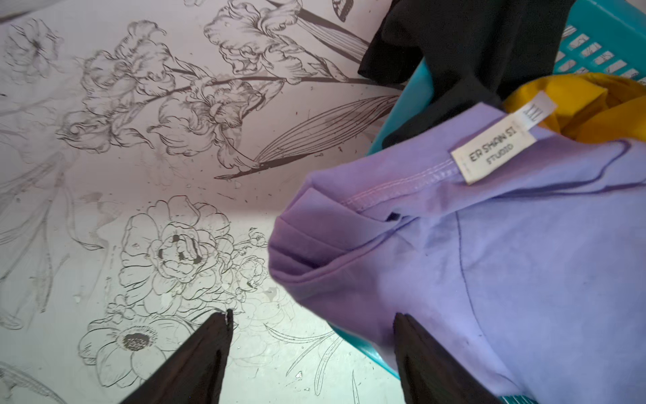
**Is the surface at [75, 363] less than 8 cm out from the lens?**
No

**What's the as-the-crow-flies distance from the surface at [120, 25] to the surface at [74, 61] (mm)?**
Looks like 58 mm.

